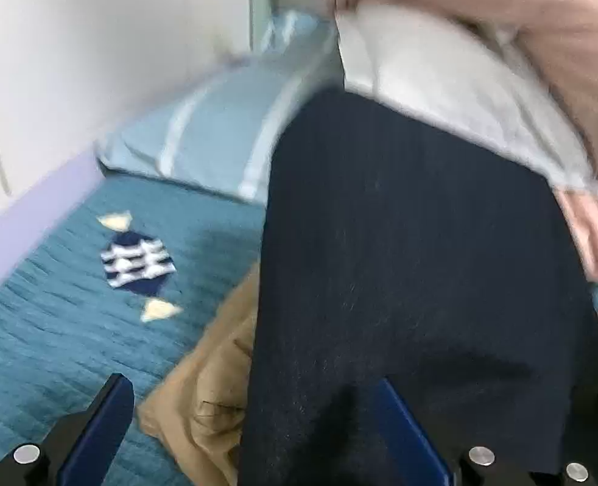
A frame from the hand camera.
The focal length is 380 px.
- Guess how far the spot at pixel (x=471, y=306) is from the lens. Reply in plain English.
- 16.8 centimeters or so.
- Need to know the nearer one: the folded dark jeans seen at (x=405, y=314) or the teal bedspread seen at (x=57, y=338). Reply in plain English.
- The folded dark jeans sits closer.
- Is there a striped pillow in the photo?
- Yes, there is a striped pillow near the back of the bed.
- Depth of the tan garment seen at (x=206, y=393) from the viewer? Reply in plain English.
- Roughly 17.3 centimeters from the viewpoint.
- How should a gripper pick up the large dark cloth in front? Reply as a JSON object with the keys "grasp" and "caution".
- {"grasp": "Pinch a fold or edge of the cloth firmly between the fingers and lift slowly.", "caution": "Avoid catching the other fabrics around it."}
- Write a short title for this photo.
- Dark cloth held up over a bed
